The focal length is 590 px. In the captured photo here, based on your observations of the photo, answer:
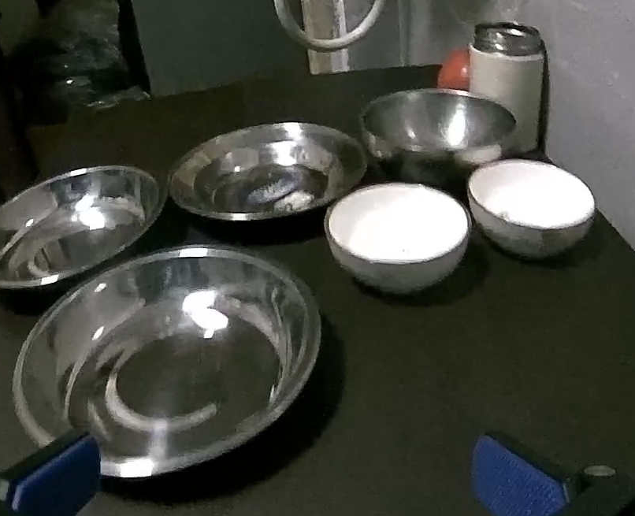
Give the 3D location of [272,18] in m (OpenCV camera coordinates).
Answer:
(-0.094, -0.533, 1.214)

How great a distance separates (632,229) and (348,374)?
238 millimetres

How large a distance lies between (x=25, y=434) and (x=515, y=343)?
27.4 centimetres

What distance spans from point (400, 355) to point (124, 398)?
15.1 cm

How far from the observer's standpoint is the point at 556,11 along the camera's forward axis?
419mm

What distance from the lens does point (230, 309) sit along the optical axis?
33.4cm

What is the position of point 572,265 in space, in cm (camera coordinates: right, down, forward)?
(16.9, 0.3, 36.0)

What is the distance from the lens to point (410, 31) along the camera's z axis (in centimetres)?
85.4

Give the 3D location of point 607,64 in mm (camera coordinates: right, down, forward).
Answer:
(209, -141, 367)

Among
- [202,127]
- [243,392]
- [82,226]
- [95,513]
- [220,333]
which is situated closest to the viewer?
[95,513]

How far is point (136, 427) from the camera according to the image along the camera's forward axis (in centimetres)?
27.7

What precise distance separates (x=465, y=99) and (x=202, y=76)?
93.8 centimetres

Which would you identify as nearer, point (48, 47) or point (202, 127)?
point (202, 127)

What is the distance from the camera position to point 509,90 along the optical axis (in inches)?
18.13

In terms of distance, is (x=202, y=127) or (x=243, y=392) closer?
(x=243, y=392)

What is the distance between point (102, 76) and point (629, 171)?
1680mm

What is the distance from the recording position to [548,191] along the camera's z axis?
0.383 metres

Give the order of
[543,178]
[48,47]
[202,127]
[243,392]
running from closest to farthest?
[243,392], [543,178], [202,127], [48,47]

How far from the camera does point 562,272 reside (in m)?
0.353

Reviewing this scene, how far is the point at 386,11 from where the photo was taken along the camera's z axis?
0.885 meters

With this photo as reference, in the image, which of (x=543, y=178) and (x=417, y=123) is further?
(x=417, y=123)

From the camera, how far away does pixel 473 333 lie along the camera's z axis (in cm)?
31.6

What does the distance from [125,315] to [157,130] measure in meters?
0.318
